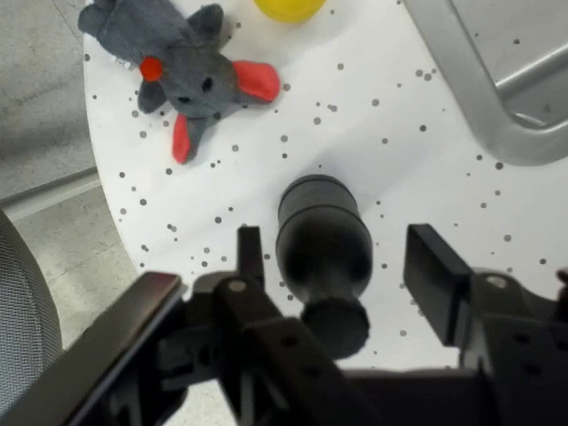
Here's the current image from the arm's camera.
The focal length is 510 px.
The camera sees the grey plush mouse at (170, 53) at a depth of 17.6 cm.
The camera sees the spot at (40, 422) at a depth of 7.6 cm.
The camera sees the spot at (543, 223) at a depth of 23.0 cm.
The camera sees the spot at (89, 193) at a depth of 82.8 cm.
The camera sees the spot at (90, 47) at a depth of 21.5 cm.
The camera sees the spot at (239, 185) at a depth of 23.0 cm.
